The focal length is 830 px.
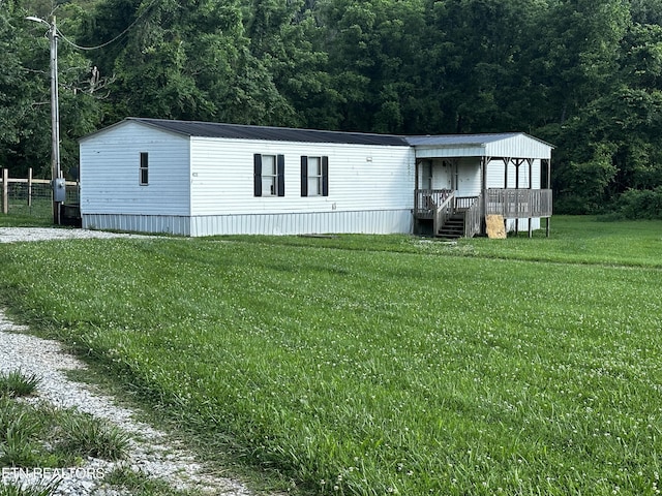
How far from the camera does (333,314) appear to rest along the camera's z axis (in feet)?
30.2

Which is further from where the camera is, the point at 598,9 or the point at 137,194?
the point at 598,9

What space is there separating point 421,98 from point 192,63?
1475 centimetres

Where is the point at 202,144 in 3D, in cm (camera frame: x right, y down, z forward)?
(-323, -261, 2088)

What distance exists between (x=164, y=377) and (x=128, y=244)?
10.4m

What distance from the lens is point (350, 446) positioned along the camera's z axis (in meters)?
4.73

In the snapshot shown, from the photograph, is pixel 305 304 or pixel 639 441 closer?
pixel 639 441

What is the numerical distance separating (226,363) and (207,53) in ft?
108

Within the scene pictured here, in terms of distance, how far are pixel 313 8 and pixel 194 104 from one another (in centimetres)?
3691

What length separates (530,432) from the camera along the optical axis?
16.6 ft

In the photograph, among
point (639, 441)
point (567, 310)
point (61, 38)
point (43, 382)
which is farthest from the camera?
point (61, 38)

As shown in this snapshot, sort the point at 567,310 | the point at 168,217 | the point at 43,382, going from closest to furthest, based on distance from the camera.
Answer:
the point at 43,382, the point at 567,310, the point at 168,217

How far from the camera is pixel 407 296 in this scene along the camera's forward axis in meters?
10.7

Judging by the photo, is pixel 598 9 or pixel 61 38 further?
pixel 598 9

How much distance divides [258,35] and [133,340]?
41246 mm

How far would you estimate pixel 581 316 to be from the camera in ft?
30.2

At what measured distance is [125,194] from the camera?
22.6 meters

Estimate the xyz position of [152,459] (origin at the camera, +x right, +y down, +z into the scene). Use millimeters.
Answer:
(-1034, 1226, 4820)

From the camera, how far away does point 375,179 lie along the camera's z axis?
84.2 ft

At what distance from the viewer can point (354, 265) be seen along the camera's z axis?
14.1 metres

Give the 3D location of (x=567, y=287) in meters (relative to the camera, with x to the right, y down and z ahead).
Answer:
(3.37, 0.57, 11.85)

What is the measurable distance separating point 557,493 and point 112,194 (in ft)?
66.5

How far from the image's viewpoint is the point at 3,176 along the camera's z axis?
90.8ft
